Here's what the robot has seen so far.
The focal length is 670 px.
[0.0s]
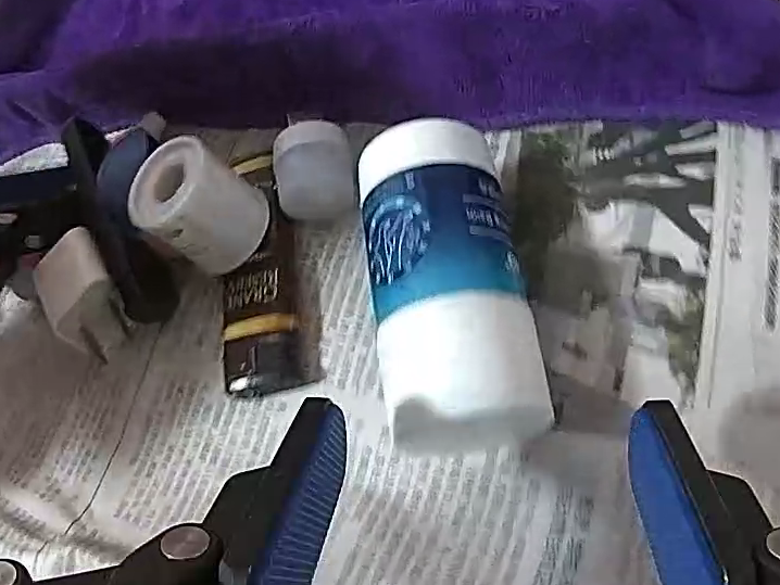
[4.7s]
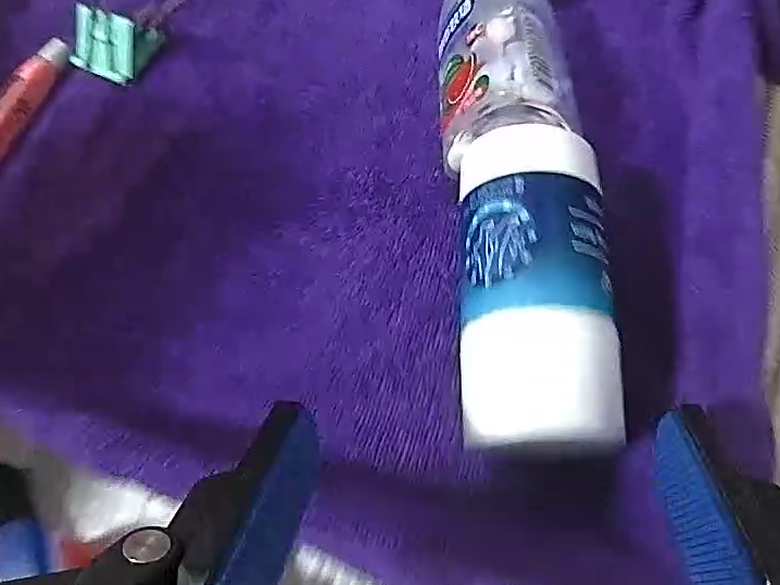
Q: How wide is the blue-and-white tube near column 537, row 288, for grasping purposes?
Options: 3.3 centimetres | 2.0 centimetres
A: 3.3 centimetres
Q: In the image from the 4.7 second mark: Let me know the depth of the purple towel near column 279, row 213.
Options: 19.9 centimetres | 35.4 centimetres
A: 19.9 centimetres
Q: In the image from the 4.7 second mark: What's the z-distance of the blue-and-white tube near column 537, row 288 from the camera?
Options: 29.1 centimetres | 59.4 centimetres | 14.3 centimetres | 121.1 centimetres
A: 14.3 centimetres
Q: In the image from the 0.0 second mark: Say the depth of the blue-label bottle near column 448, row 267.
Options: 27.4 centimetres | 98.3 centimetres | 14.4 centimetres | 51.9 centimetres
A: 14.4 centimetres
